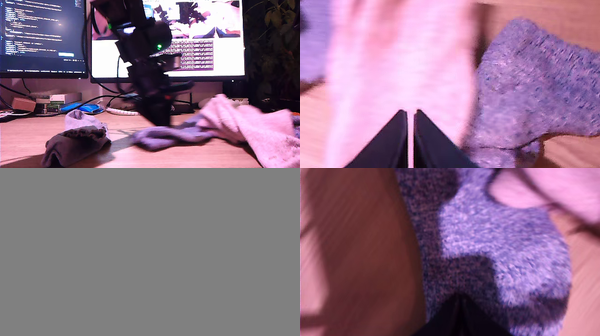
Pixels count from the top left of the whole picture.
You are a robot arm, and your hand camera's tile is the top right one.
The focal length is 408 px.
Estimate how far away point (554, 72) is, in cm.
29.5
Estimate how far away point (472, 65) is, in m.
0.31
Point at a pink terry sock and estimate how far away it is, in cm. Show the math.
Pixel: (398, 52)
Edge pixels: (333, 107), (472, 110)
Apparent size = √((472 - 333)² + (110 - 107)²) = 139 px
Physical size ≈ 10.6 cm
Depth = focal length × physical size / apparent size = 408 × 10.6 / 139 = 31.1 cm
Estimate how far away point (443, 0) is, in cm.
32.0
